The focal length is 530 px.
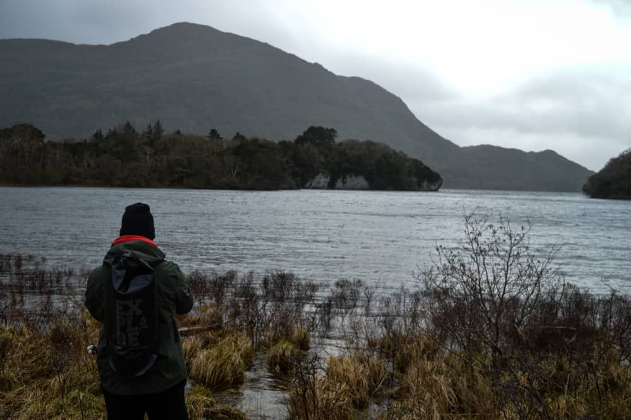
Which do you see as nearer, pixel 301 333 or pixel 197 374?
pixel 197 374

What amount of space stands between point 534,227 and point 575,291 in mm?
38208

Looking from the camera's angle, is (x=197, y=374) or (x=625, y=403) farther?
(x=197, y=374)

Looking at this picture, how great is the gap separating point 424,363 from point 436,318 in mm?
1278

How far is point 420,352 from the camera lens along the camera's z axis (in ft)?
28.3

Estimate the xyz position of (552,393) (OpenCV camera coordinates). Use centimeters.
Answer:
(309, 239, 696)

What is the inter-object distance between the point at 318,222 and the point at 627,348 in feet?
138

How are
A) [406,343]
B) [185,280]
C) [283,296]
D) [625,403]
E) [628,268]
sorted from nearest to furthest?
1. [185,280]
2. [625,403]
3. [406,343]
4. [283,296]
5. [628,268]

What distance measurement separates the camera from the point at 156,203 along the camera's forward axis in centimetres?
6625

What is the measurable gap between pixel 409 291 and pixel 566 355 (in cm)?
956

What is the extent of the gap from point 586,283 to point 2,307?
1973cm

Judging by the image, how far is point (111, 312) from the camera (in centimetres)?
369

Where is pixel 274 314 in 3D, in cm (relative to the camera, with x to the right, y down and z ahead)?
(-83, 211, 1084)

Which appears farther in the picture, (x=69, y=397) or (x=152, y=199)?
(x=152, y=199)

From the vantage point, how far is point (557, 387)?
744 cm

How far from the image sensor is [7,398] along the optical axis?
6.16 metres

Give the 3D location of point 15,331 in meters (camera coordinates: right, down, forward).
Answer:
(-4.95, 2.01, 8.82)

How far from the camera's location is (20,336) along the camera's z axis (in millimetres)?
8711

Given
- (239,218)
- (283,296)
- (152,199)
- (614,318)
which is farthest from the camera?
(152,199)

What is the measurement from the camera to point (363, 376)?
290 inches

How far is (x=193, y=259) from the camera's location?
24.1m

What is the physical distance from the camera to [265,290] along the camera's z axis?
612 inches

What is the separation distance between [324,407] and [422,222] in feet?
161
